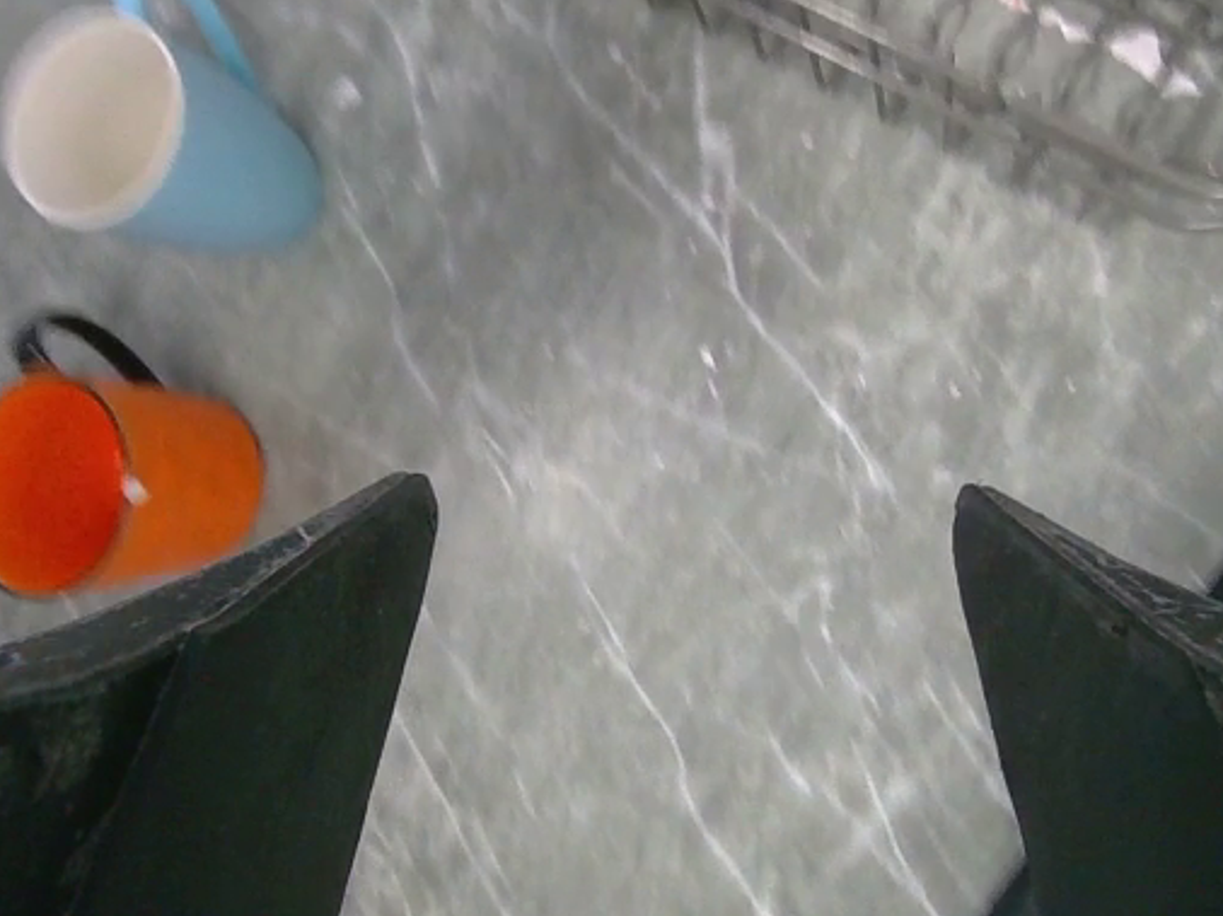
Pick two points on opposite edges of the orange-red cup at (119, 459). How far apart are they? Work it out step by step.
Physical size ~ 9.3 cm
Edge pixels: (47, 592), (160, 384)
Size in the image = sqrt((160 - 47)**2 + (592 - 384)**2) = 237 px
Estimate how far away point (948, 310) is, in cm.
38.2
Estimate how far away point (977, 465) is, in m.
0.374
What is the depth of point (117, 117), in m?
0.395
